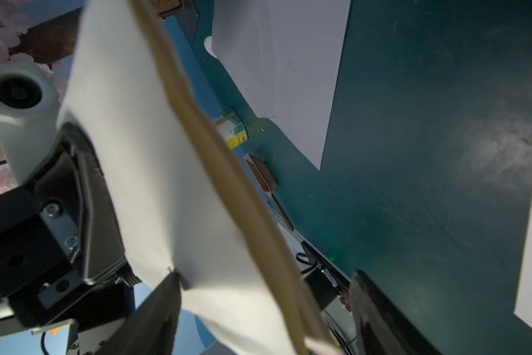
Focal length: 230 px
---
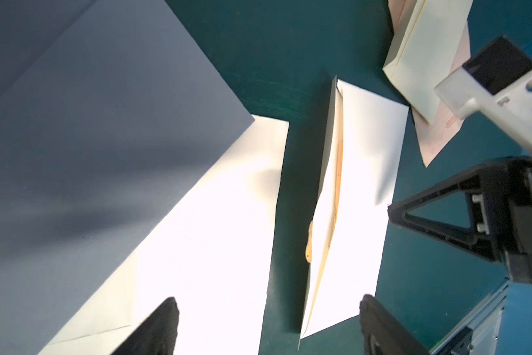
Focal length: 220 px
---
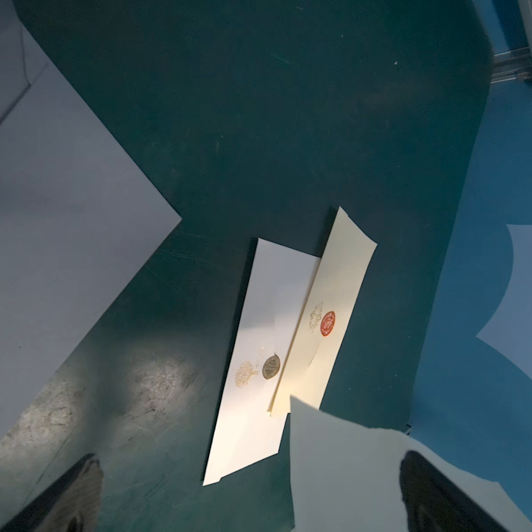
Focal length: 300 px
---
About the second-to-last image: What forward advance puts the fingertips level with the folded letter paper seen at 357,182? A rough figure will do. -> 13 cm
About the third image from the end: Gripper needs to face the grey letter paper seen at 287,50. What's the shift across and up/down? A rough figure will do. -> Right: 2 cm / up: 7 cm
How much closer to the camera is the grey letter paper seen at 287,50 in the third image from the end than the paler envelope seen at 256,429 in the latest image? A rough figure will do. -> 9 cm
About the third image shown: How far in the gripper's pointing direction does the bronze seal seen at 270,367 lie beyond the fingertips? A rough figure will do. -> 17 cm
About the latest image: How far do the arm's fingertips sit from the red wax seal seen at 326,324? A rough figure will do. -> 28 cm
